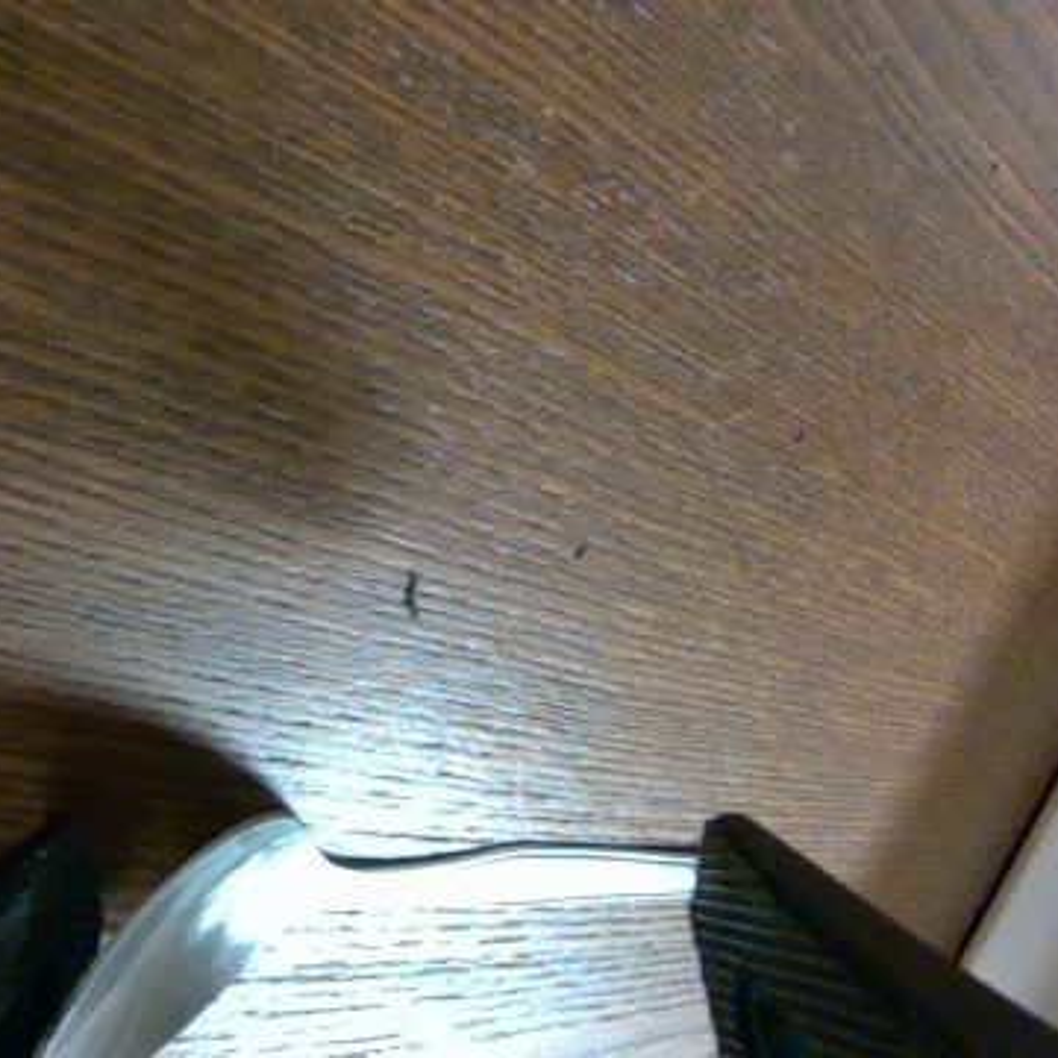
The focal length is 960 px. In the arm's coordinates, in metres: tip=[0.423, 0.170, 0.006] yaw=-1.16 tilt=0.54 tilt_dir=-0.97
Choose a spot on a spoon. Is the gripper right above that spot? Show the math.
Spoon: pixel (260, 880)
Going straight down, the gripper lands at: (314, 774)
Gap right in the picture ≈ -0.008 m
Gap up in the picture ≈ -0.009 m
Picture right, in the arm's axes = (cos(yaw), sin(yaw)) = (cos(-1.16), sin(-1.16)) = (0.399, -0.917)
Picture up, in the arm's axes = (-sin(yaw), cos(yaw)) = (0.917, 0.399)
Move = gap right × picture right + gap up × picture up = -0.008 × (0.399, -0.917) + (-0.009) × (0.917, 0.399) = (-0.011, 0.004) m
Goal = tip + move = (0.423, 0.170) + (-0.011, 0.004) = (0.412, 0.174) m
Distance to move = √((-0.011)² + 0.004²) = 0.012 m
Lined up (within 0.02 m)? 0.012 < 0.02, so yes
